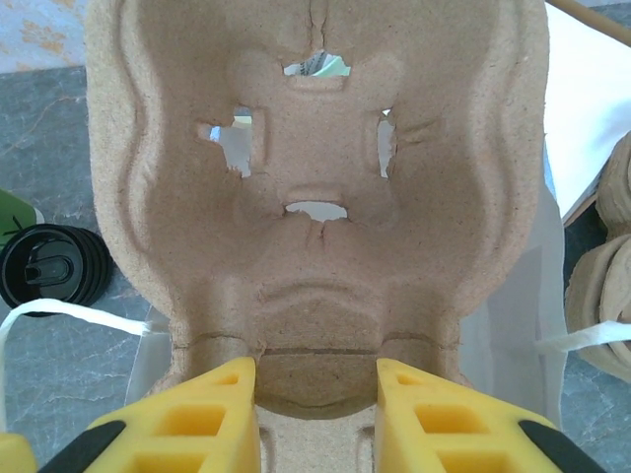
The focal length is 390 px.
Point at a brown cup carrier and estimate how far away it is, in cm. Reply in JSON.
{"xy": [257, 280], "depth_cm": 9.5}
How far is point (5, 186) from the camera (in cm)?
47.7
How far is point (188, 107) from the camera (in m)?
0.098
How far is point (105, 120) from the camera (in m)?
0.083
